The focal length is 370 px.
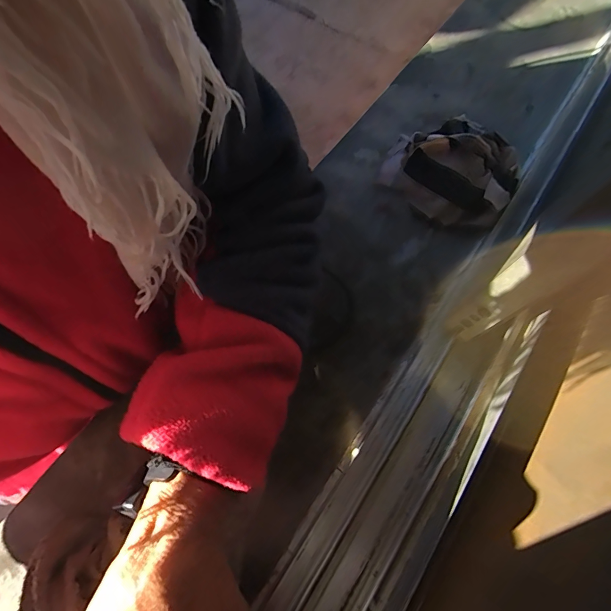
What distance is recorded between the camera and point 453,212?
37.6 centimetres

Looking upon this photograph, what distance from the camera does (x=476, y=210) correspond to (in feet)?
1.21

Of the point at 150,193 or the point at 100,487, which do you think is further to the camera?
the point at 100,487

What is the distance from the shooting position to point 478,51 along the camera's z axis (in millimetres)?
503

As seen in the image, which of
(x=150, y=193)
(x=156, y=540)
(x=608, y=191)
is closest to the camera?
(x=150, y=193)

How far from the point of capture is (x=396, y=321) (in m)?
0.34

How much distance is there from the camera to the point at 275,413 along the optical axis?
0.714 feet

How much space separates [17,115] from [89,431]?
27.8cm

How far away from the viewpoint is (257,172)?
0.23 metres

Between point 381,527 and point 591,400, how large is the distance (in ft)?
0.67

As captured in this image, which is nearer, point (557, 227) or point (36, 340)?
point (36, 340)

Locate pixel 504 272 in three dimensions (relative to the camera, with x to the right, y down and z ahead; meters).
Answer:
(0.118, -0.020, 0.220)

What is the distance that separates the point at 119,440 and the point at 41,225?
0.21 metres

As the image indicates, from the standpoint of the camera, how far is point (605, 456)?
0.29m

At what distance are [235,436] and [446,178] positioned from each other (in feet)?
1.04

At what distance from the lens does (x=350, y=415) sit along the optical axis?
0.32m

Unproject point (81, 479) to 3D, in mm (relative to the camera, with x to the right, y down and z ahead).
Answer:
(-180, 141, 299)

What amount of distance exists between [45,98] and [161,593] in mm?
198

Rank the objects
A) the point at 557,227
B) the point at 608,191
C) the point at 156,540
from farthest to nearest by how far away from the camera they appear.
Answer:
the point at 557,227, the point at 608,191, the point at 156,540

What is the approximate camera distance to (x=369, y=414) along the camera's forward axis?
312 millimetres

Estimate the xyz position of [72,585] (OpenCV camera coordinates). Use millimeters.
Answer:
(-146, 176, 233)

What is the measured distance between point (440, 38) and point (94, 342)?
1.858ft
